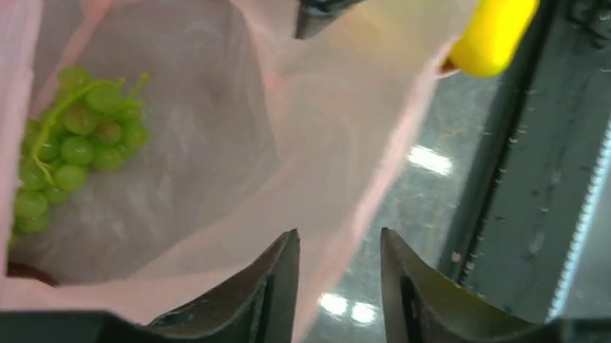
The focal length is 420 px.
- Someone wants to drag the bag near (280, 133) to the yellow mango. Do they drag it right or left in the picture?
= right
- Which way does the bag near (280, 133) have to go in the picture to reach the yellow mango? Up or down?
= up
